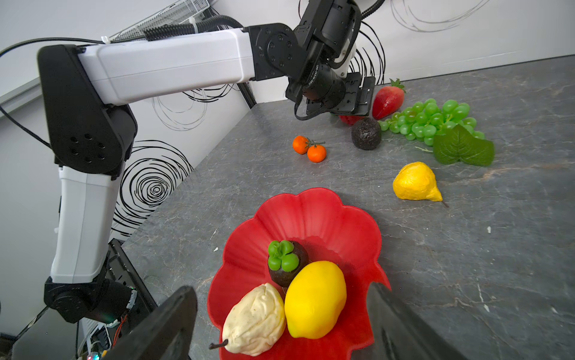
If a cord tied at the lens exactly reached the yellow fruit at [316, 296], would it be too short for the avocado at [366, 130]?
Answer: Yes
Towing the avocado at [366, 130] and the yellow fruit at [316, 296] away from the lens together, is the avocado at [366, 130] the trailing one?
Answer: No
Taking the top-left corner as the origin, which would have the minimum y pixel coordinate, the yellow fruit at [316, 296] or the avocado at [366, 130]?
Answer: The avocado
